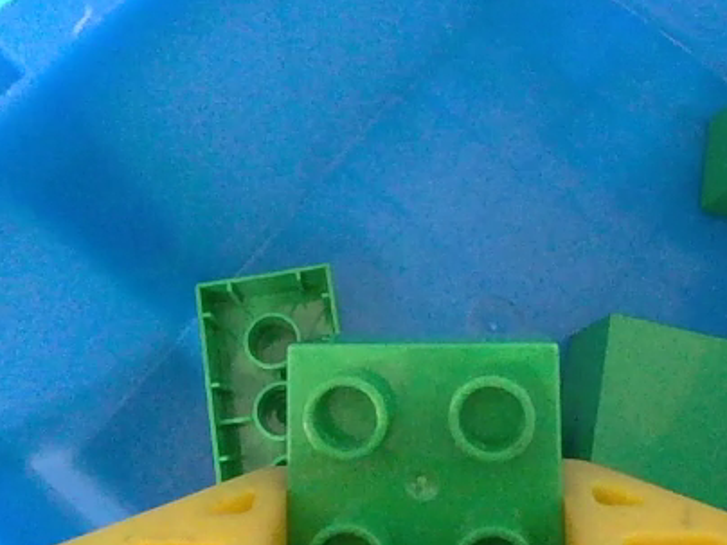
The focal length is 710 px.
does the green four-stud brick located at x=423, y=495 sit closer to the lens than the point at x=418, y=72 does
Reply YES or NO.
YES
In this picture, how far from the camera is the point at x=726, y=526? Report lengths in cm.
7.1 cm.
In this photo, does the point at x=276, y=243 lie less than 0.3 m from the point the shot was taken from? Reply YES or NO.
YES
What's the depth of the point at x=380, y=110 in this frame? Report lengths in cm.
19.8 cm from the camera.
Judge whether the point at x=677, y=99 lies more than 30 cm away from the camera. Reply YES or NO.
NO
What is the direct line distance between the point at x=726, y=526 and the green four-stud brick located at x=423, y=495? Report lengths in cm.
Somewhere around 3.2 cm.
